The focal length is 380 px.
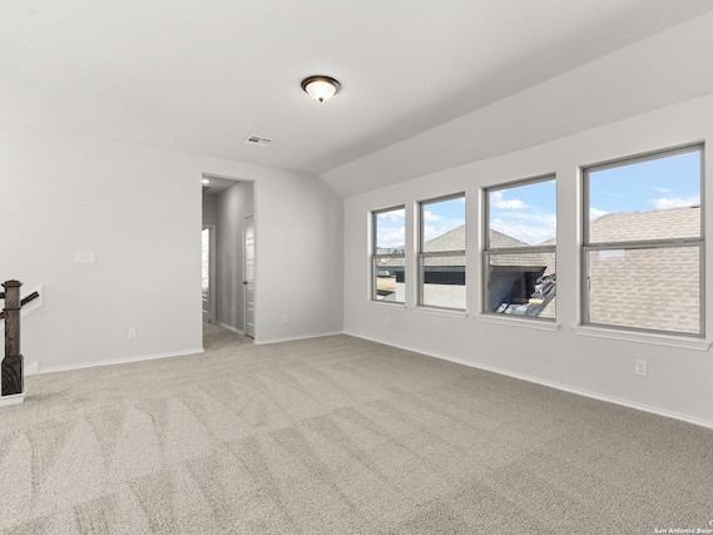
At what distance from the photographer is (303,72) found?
295 cm

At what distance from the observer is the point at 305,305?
6151 millimetres

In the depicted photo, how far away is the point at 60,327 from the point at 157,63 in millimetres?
3169

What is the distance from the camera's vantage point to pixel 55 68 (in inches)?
114

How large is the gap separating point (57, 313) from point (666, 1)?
229 inches

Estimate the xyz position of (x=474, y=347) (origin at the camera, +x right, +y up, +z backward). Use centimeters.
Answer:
(136, -92, -441)

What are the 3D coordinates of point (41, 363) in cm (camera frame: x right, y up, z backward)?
(-338, -104, -418)

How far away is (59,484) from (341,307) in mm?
4775

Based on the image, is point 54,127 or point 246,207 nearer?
point 54,127

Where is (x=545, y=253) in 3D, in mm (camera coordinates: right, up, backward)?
(1935, 140, -3899)

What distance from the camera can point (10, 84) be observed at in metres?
3.16

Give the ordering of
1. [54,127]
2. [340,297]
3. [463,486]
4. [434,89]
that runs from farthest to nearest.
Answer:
[340,297] > [54,127] > [434,89] > [463,486]

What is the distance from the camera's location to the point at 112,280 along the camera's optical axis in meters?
4.58

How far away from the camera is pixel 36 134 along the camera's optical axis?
165 inches

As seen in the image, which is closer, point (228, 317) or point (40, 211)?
point (40, 211)

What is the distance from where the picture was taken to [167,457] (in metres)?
2.28

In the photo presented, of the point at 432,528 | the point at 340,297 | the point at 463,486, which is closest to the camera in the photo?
the point at 432,528

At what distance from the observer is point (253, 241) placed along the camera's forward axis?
605cm

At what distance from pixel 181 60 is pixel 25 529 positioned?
285 centimetres

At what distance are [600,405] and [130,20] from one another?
4.34 meters

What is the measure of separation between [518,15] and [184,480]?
3216 millimetres

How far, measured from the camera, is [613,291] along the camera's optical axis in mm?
3377

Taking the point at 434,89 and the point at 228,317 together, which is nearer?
the point at 434,89
